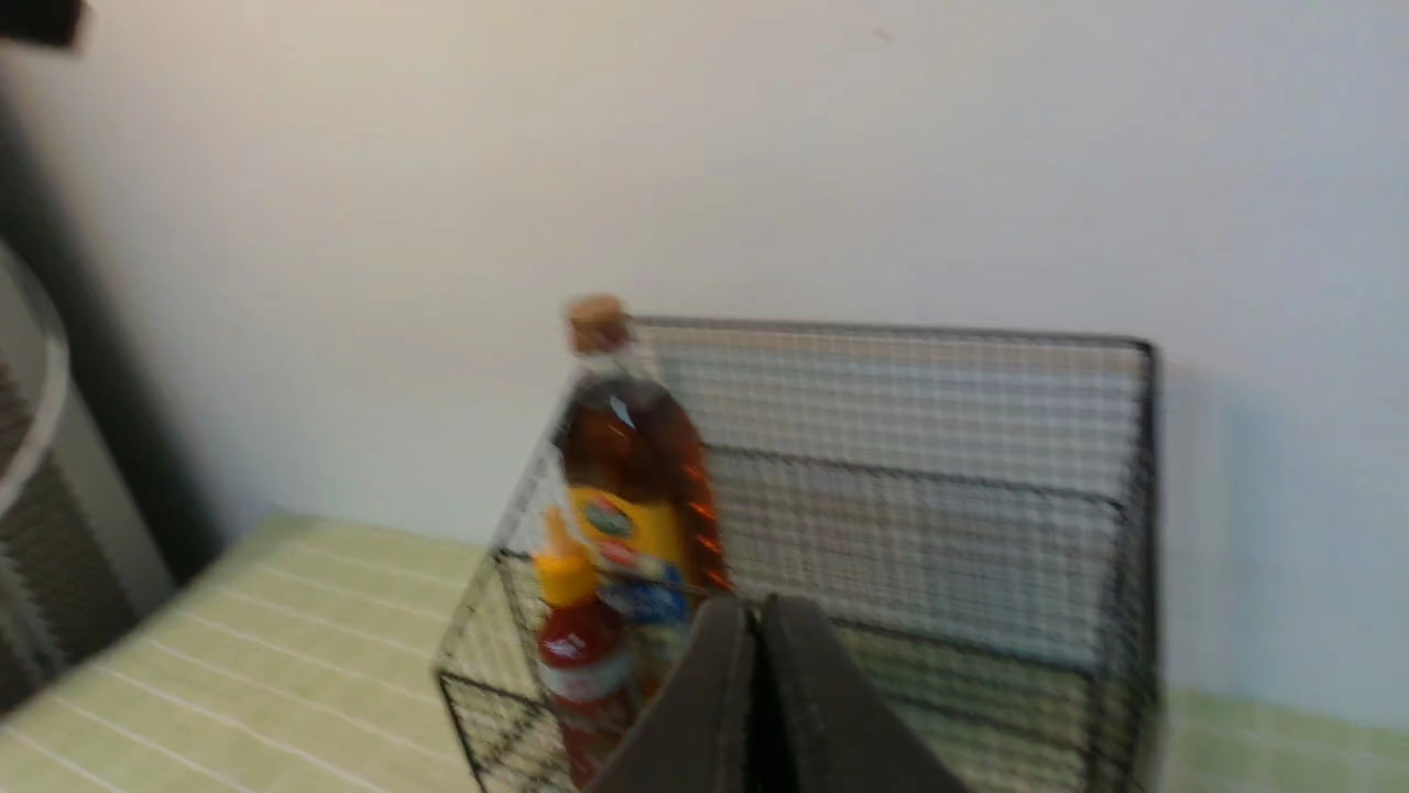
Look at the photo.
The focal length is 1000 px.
Is the tan cap at pixel column 599, row 321 small enough across to fit a 1.5 cm opening?
a: Yes b: No
b: No
